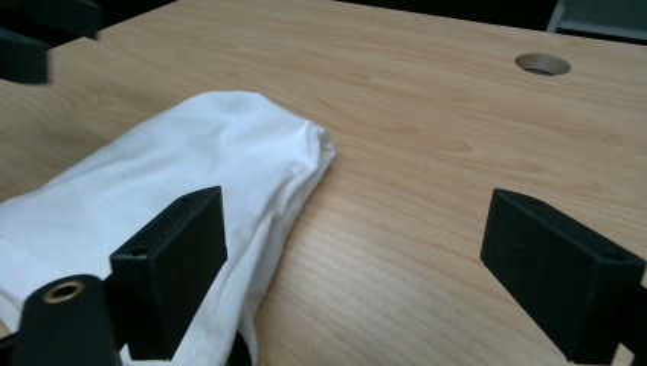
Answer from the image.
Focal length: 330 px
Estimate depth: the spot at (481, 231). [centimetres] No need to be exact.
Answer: About 20cm from the camera.
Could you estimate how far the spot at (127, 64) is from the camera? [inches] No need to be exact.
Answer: I'd estimate 15in.
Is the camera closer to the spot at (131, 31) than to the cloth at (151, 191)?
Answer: No.
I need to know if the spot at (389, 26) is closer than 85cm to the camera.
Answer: Yes.
